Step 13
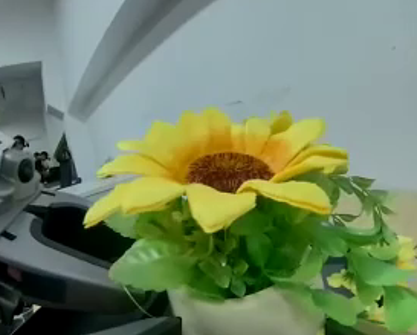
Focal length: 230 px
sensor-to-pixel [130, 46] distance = 1203 mm
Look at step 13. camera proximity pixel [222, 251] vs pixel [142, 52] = pixel [222, 251]
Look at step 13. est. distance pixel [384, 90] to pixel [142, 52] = 1069 mm
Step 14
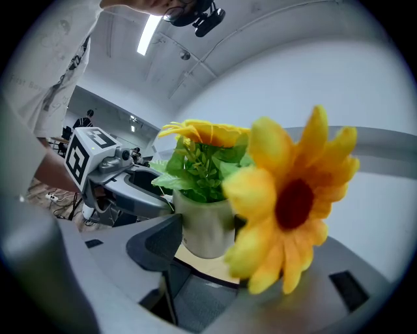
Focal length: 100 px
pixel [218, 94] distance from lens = 1220 mm
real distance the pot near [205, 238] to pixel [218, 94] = 1585 mm
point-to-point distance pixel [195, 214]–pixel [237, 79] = 1556 mm
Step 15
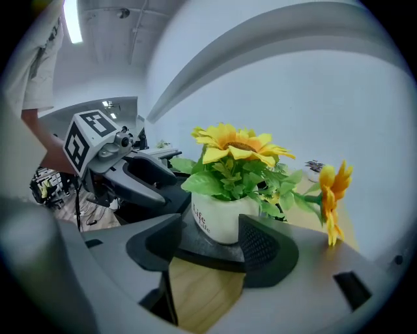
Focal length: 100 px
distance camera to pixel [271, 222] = 67 mm
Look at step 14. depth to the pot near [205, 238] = 94 mm
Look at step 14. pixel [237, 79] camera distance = 1013 mm
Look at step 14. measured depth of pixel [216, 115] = 1003 mm
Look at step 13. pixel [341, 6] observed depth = 406 mm
